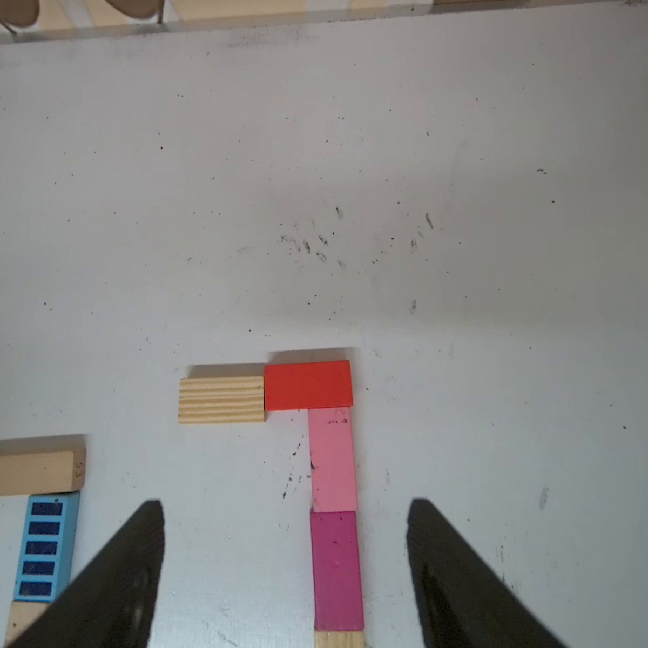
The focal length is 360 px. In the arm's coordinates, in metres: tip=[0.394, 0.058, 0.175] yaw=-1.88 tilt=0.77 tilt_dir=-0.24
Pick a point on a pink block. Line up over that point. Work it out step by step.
Pink block: at (334, 487)
Spot straight below the gripper: (293, 471)
Offset right in the image ≈ 0.027 m
Offset up in the image ≈ -0.007 m
Image right, in the arm's axes = (cos(yaw), sin(yaw)) = (cos(-1.88), sin(-1.88)) = (-0.304, -0.953)
Image up, in the arm's axes = (-sin(yaw), cos(yaw)) = (0.953, -0.304)
Move = offset right × image right + offset up × image up = 0.027 × (-0.304, -0.953) + (-0.007) × (0.953, -0.304) = (-0.015, -0.024) m
Target = tip + move = (0.394, 0.058) + (-0.015, -0.024) = (0.379, 0.034) m
Distance to move = √((-0.015)² + (-0.024)²) = 0.028 m
Lined up to begin with (within 0.02 m)? 0.028 ≥ 0.02, so no
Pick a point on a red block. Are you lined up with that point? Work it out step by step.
Red block: at (309, 385)
Spot straight below the gripper: (293, 471)
Offset right in the image ≈ 0.012 m
Offset up in the image ≈ 0.055 m
Image right, in the arm's axes = (cos(yaw), sin(yaw)) = (cos(-1.88), sin(-1.88)) = (-0.304, -0.953)
Image up, in the arm's axes = (-sin(yaw), cos(yaw)) = (0.953, -0.304)
Move = offset right × image right + offset up × image up = 0.012 × (-0.304, -0.953) + 0.055 × (0.953, -0.304) = (0.049, -0.028) m
Target = tip + move = (0.394, 0.058) + (0.049, -0.028) = (0.443, 0.030) m
Distance to move = √(0.049² + (-0.028)²) = 0.056 m
Lined up (within 0.02 m)? 0.056 ≥ 0.02, so no
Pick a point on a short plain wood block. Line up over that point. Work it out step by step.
Short plain wood block: at (35, 473)
Spot straight below the gripper: (293, 471)
Offset right in the image ≈ -0.183 m
Offset up in the image ≈ -0.004 m
Image right, in the arm's axes = (cos(yaw), sin(yaw)) = (cos(-1.88), sin(-1.88)) = (-0.304, -0.953)
Image up, in the arm's axes = (-sin(yaw), cos(yaw)) = (0.953, -0.304)
Move = offset right × image right + offset up × image up = -0.183 × (-0.304, -0.953) + (-0.004) × (0.953, -0.304) = (0.052, 0.176) m
Target = tip + move = (0.394, 0.058) + (0.052, 0.176) = (0.446, 0.234) m
Distance to move = √(0.052² + 0.176²) = 0.184 m
Lined up to begin with (within 0.02 m)? 0.184 ≥ 0.02, so no
